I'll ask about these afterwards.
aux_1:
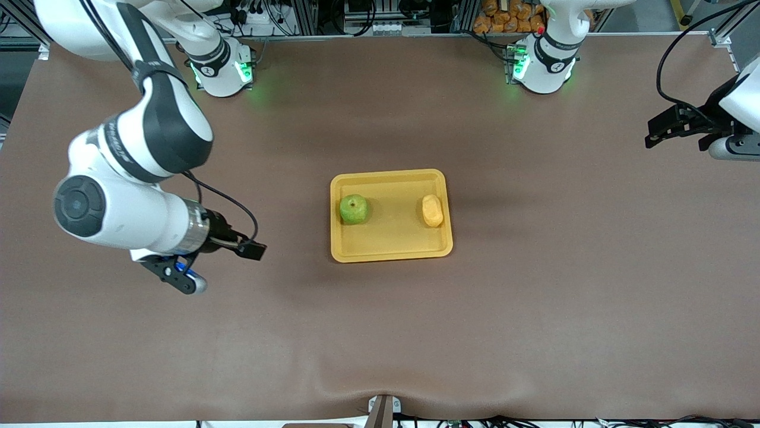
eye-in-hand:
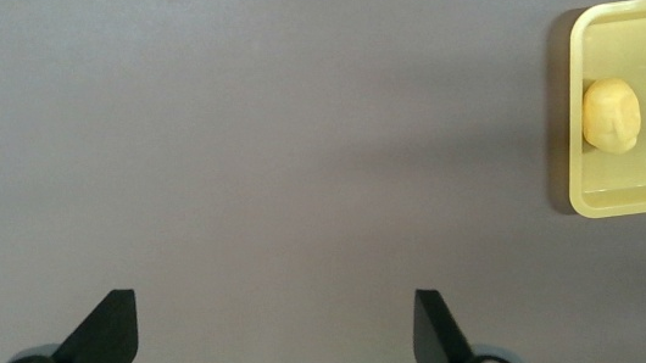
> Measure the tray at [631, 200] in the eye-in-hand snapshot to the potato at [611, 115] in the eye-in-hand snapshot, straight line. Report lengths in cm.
13.5 cm
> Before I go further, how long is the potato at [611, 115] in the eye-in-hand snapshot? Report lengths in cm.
8.7 cm
